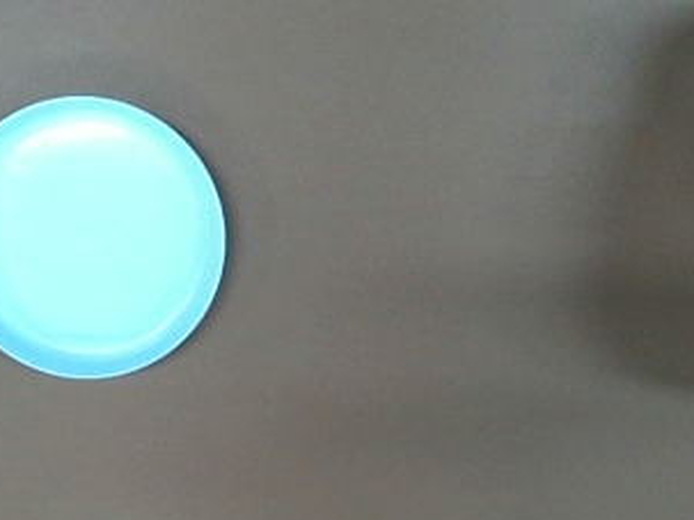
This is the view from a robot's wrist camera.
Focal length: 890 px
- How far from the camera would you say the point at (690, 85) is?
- 619 millimeters
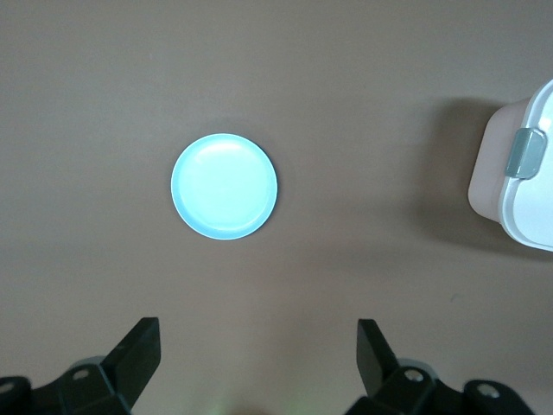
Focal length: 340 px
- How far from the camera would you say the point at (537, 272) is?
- 619 millimeters
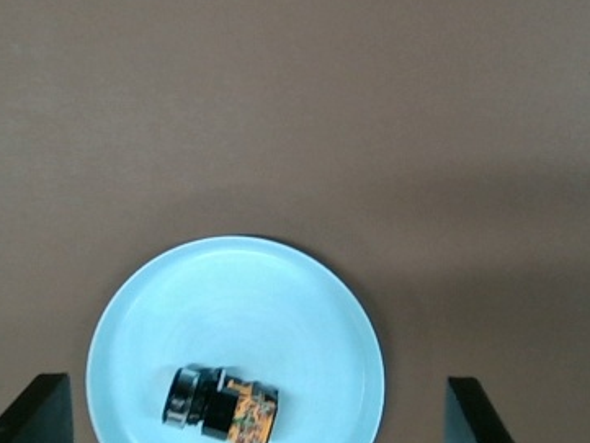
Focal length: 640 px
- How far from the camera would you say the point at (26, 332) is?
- 423 millimeters
